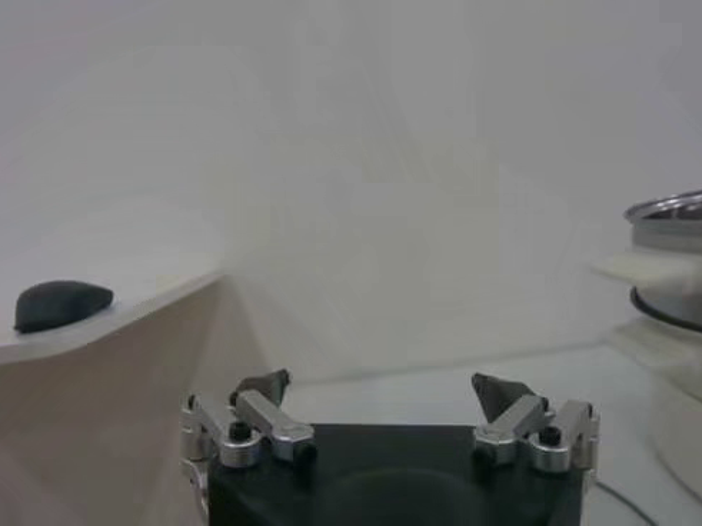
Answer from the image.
Depth ordering question: the spot at pixel (223, 236) in front of the spot at pixel (498, 22) relative to the camera? Format: JSON

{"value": false}

distance camera the spot at pixel (189, 336)
(in centimetres) A rough figure will do. Format: JSON

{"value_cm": 77}

Under 130 centimeters from the camera, the spot at pixel (275, 92)? Format: JSON

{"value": true}

